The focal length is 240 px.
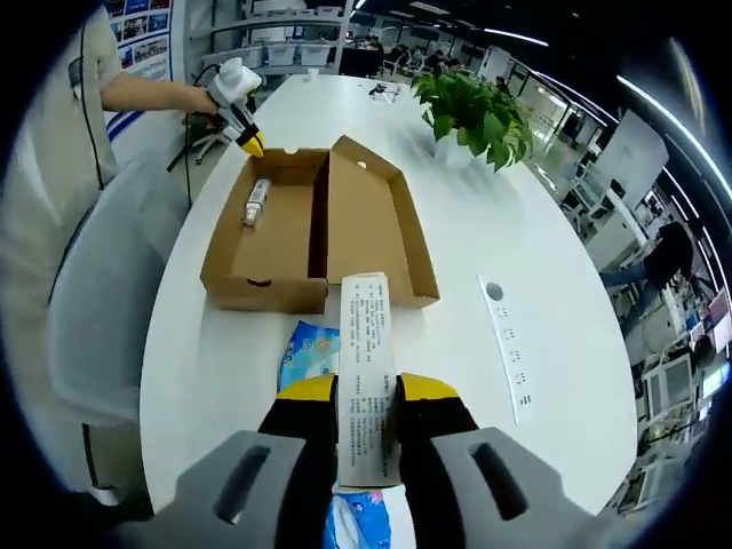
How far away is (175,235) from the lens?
0.36 meters

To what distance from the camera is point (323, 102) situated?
2.717 ft

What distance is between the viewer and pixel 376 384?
10.8cm

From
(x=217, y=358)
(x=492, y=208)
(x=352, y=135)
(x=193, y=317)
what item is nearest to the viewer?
(x=217, y=358)

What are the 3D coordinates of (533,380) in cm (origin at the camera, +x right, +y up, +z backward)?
(29.3, -19.4, -31.5)

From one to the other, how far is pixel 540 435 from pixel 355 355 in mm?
411

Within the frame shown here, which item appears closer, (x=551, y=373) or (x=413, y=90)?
(x=551, y=373)

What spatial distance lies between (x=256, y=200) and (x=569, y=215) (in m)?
3.66

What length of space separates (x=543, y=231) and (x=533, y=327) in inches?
14.59

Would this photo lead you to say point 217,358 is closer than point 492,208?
Yes

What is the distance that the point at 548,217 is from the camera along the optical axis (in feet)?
2.10

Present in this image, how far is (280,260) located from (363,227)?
0.14 meters

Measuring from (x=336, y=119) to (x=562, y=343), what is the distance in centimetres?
92.6

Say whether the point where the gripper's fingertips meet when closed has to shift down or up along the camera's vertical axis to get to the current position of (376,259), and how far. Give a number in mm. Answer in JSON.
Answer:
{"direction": "up", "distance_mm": 71}

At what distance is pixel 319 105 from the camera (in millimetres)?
792

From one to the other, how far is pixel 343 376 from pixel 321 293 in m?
0.17

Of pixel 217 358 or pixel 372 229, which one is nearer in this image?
pixel 217 358

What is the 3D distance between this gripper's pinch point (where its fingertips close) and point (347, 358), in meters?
0.03

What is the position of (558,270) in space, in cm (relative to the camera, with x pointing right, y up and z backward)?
(51.2, -0.1, -49.4)

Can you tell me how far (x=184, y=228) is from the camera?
0.36m

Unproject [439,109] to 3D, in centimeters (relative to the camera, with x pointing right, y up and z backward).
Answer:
(19.1, 42.3, -51.0)

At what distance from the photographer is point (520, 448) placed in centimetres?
4.5

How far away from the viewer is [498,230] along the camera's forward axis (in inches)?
20.42

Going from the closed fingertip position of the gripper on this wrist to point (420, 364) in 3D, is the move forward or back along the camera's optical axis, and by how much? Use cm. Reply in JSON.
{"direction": "forward", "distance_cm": 18.4}

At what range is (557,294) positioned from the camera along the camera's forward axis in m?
0.44

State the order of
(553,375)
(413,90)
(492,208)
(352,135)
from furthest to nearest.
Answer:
(413,90), (352,135), (492,208), (553,375)

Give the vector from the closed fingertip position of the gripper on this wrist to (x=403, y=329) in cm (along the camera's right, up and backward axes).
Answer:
(4.1, -3.1, -20.9)
